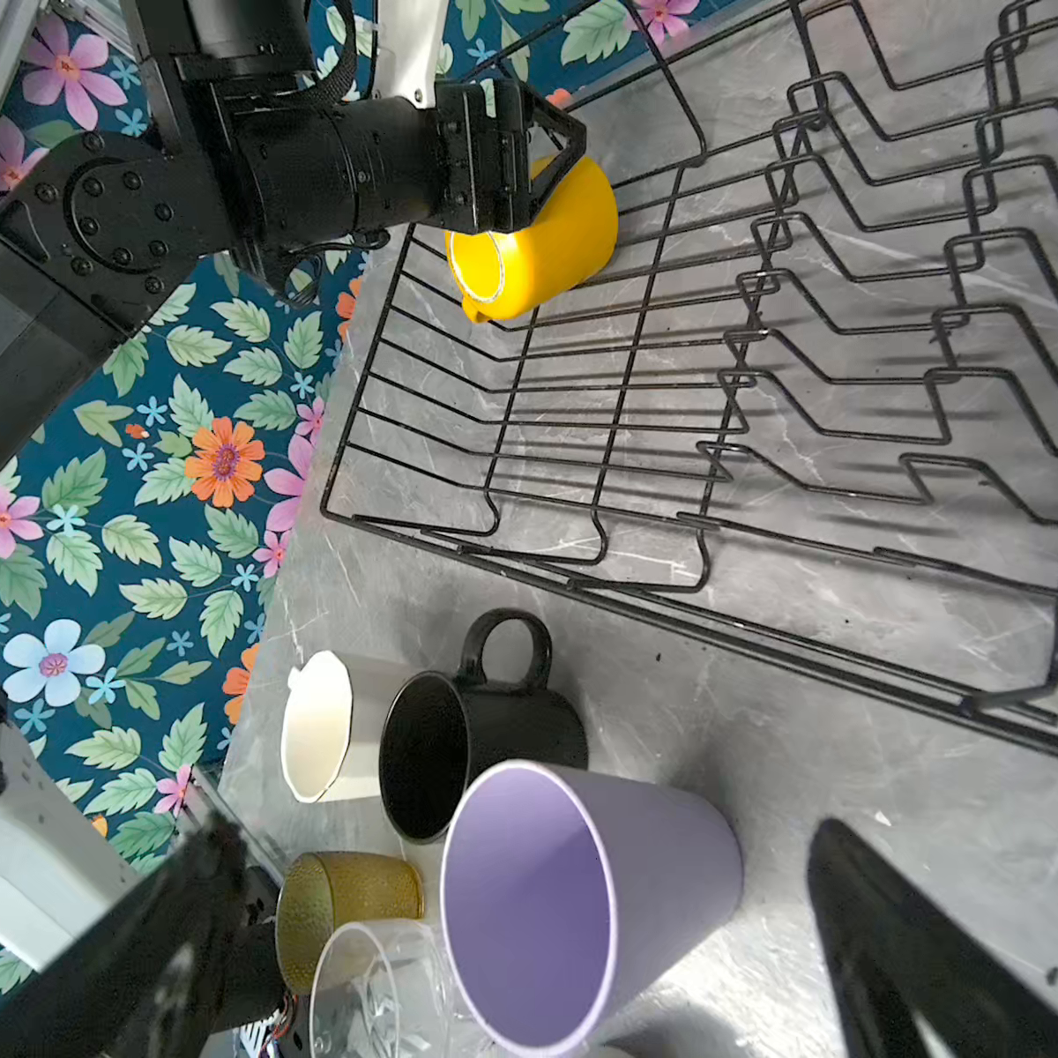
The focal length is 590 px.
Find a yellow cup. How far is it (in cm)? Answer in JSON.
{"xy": [528, 266], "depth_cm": 37.1}
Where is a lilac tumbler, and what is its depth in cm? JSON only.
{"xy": [622, 890], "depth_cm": 19.6}
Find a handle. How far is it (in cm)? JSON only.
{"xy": [493, 619], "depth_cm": 34.4}
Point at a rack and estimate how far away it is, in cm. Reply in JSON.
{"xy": [911, 431], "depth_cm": 28.0}
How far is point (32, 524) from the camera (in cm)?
62.5
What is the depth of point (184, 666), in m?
0.73
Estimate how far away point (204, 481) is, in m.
0.74
